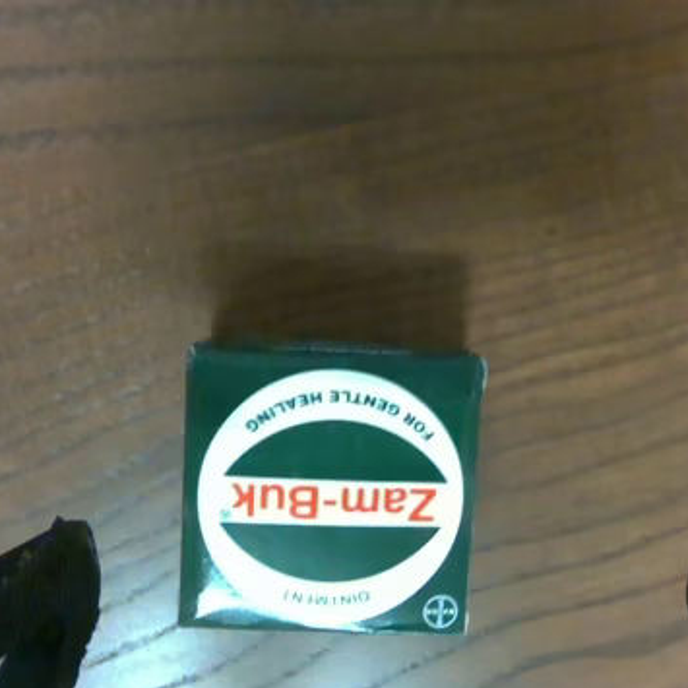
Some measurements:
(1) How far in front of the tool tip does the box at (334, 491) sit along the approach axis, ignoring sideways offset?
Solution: The box at (334, 491): 3 cm.
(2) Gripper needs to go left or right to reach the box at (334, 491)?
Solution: From what I can see, left.
